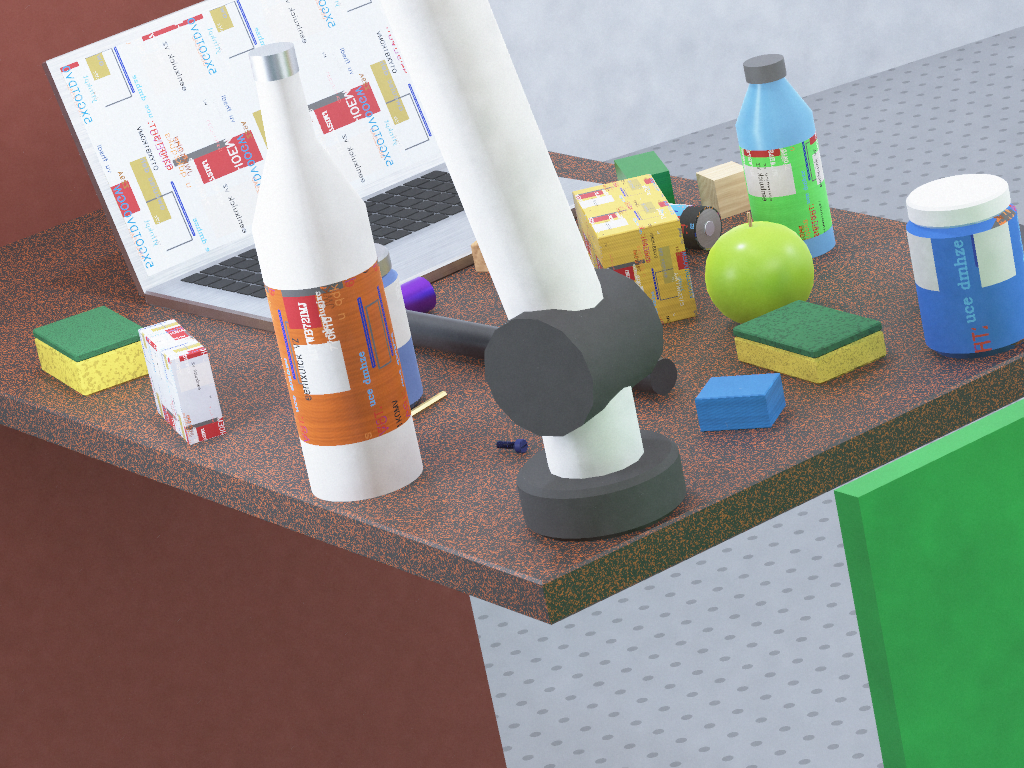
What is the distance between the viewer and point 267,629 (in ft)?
11.521

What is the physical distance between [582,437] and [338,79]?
0.837m

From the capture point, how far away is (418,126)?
126.47 inches

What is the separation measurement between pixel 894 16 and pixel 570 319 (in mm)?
3886

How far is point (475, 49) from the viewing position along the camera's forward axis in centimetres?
235.5

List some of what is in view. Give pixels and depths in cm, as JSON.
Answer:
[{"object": "cube", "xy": [724, 189], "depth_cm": 296.6}, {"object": "sponge", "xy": [809, 341], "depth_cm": 260.2}]

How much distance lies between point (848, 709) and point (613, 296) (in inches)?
66.23

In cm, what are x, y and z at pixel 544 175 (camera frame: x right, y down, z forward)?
(2.0, -12.8, 238.1)

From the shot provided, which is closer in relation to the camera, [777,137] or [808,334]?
[808,334]

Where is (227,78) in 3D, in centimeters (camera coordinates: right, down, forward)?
(-22.8, -24.5, 312.1)

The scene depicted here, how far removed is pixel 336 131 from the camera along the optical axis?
3168 millimetres

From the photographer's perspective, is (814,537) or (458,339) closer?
(458,339)

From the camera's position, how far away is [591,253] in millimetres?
2817

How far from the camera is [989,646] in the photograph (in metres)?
2.125

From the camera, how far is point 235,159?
3.113 m

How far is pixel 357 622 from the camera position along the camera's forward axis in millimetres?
3569

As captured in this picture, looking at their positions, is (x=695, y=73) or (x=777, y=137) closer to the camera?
(x=777, y=137)

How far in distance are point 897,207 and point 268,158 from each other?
10.201ft
